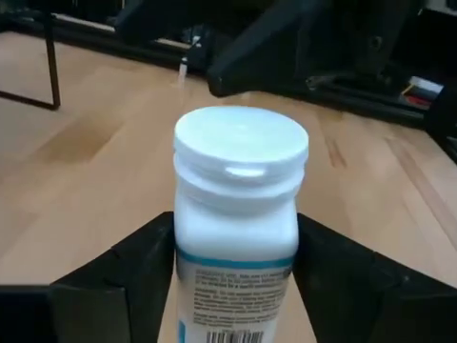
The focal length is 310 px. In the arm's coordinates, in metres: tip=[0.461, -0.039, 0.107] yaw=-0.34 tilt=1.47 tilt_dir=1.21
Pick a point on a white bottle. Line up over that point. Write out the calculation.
White bottle: pixel (237, 210)
Going straight down, the gripper lands at: (233, 228)
Gap right in the image ≈ -0.006 m
Gap up in the image ≈ -0.022 m (measured parallel to the ground, though from here the point appears above the landing spot)
Image right, in the arm's axes = (cos(yaw), sin(yaw)) = (cos(-0.34), sin(-0.34)) = (0.943, -0.333)
Image up, in the arm's axes = (-sin(yaw), cos(yaw)) = (0.333, 0.943)
Move = gap right × image right + gap up × image up = -0.006 × (0.943, -0.333) + (-0.022) × (0.333, 0.943) = (-0.013, -0.019) m
Goal = tip + move = (0.461, -0.039) + (-0.013, -0.019) = (0.448, -0.058) m
Distance to move = √((-0.013)² + (-0.019)²) = 0.023 m
Lined up already (within 0.02 m)? 0.023 ≥ 0.02, so no
